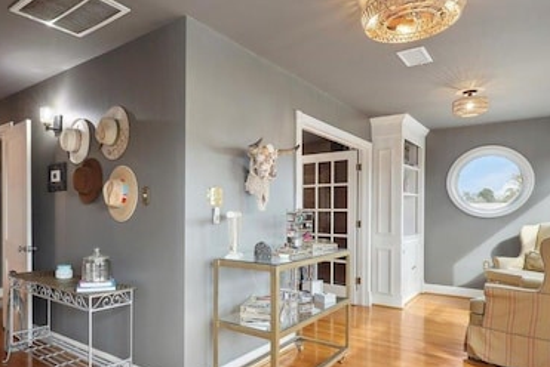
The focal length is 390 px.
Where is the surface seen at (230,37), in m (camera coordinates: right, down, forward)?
(-0.34, -1.01, 2.82)

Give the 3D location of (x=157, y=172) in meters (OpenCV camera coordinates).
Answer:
(-0.79, -0.07, 2.52)

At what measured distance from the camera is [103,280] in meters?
2.43

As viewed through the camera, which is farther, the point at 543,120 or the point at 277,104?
the point at 543,120

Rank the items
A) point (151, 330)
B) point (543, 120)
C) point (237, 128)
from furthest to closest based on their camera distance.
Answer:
point (543, 120) > point (237, 128) > point (151, 330)

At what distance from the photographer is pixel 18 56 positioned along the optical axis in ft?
9.53

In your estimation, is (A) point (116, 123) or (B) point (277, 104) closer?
(A) point (116, 123)

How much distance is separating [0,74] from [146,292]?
242 cm

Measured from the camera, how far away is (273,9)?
97.1 inches

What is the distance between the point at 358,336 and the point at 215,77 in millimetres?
2807

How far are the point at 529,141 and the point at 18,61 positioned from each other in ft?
20.1

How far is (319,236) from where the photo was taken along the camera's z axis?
5642 millimetres

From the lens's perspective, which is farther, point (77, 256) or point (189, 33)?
point (77, 256)

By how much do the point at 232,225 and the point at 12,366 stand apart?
81.0 inches

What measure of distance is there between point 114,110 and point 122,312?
4.87 feet

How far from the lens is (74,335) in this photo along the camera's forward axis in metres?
2.98

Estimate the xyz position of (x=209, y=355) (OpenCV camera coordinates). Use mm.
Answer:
(-452, 1173, 2512)

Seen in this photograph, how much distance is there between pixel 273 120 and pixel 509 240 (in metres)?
4.22

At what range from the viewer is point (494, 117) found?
5673 millimetres

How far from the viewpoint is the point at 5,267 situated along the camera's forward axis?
3386 millimetres

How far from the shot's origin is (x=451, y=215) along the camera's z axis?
6.15 m

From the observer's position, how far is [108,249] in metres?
2.77

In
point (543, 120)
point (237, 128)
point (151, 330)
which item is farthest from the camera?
point (543, 120)
